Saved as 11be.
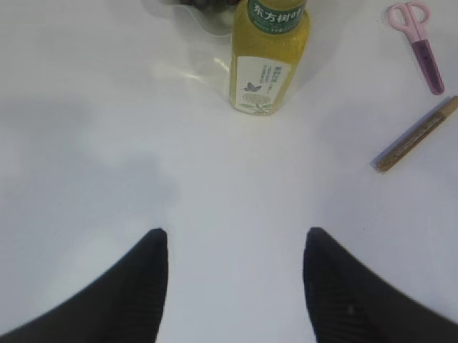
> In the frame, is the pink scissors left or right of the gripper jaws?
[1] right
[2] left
1
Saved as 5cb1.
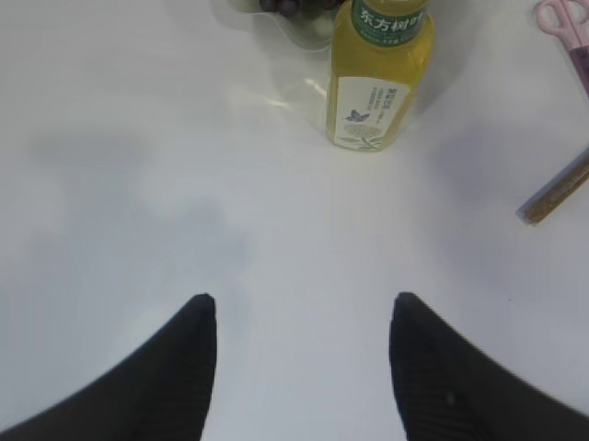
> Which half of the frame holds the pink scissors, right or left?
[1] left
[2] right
2
